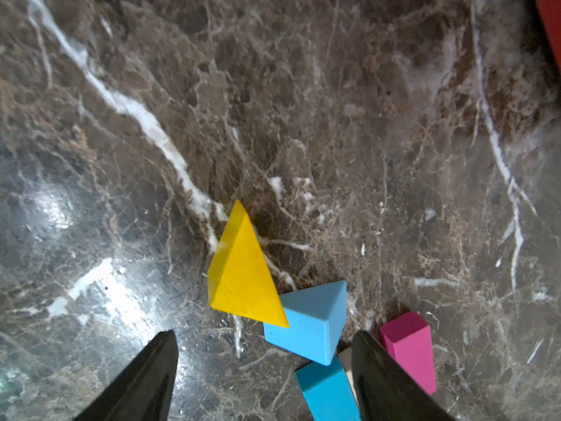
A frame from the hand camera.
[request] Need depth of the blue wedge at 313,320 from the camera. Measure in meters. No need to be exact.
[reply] 0.12 m
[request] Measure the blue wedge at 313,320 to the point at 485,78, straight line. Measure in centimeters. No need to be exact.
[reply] 16 cm
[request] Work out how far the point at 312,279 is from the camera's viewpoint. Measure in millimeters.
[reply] 146 mm
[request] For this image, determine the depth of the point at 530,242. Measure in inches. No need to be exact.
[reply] 8 in
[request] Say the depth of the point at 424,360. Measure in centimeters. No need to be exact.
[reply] 17 cm
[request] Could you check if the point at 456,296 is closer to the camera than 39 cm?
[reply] yep
